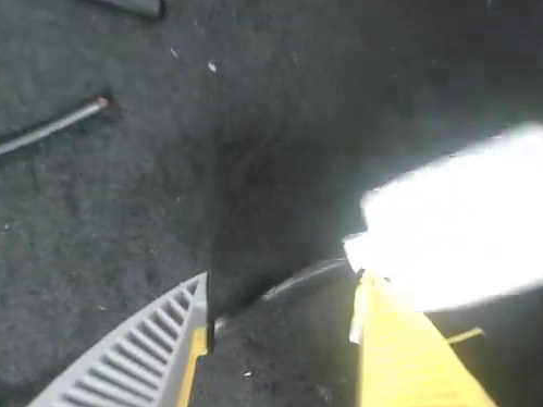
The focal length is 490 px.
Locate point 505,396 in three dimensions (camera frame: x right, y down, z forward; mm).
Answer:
(68, 57, 145)

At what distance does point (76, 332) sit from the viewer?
14.0 centimetres

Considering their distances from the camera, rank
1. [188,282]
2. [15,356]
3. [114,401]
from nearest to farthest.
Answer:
[114,401] → [188,282] → [15,356]

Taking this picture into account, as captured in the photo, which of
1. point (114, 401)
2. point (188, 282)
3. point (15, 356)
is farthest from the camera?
point (15, 356)

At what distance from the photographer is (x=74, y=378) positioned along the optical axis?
0.09 meters

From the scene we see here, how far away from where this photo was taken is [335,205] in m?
0.13

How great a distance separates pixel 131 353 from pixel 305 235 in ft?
0.19

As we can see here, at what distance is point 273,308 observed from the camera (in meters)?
0.14

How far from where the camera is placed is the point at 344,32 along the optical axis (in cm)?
12.3

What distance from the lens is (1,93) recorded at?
0.12 meters

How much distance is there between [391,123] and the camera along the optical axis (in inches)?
5.05

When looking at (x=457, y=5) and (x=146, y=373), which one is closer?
(x=146, y=373)

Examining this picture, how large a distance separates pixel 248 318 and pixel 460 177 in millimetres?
69

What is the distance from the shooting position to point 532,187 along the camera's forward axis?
13.2 centimetres

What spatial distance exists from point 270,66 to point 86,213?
6.2 centimetres

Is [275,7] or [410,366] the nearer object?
[410,366]

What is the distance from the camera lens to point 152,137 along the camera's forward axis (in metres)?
0.13

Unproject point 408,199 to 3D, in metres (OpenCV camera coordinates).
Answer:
(0.036, -0.001, 0.132)

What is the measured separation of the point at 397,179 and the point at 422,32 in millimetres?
36

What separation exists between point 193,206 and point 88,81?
0.134ft

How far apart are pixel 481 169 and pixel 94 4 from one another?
0.11 m

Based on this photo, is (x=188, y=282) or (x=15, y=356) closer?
(x=188, y=282)

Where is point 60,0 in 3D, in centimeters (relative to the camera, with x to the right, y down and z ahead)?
(-5.1, -4.9, 12.1)
